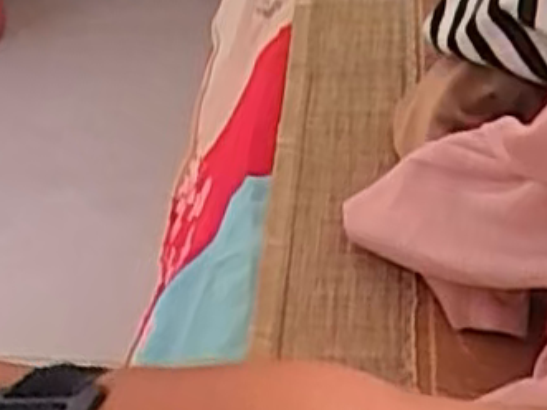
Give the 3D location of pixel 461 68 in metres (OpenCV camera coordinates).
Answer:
(0.076, -0.055, 0.421)

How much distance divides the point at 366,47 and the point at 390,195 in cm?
13.6

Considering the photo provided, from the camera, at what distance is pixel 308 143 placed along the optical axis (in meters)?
0.47

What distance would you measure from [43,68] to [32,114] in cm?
7.4

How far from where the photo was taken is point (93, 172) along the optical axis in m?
1.55

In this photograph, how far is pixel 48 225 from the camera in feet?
5.05

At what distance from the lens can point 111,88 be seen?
157.0cm

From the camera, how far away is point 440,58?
435mm

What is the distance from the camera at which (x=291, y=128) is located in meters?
0.48

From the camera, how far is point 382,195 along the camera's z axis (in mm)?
410

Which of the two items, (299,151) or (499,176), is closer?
(499,176)

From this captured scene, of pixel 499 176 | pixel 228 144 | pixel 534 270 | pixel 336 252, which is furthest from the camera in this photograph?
pixel 228 144

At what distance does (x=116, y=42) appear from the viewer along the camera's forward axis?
1.58 m

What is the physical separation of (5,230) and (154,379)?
1303 mm

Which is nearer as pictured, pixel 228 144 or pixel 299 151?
pixel 299 151

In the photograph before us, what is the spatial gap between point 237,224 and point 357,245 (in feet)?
0.29

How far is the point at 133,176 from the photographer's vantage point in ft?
5.07

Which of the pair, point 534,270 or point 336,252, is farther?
point 336,252

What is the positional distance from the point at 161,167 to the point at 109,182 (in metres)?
0.08

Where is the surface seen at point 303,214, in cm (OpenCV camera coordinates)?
(1.2, 0.4, 43.6)

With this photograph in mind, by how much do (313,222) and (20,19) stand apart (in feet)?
4.14

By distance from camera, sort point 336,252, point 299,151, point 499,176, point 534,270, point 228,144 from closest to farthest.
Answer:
point 534,270 < point 499,176 < point 336,252 < point 299,151 < point 228,144

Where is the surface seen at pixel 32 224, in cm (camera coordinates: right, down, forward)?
(-35.7, 2.8, 152.4)
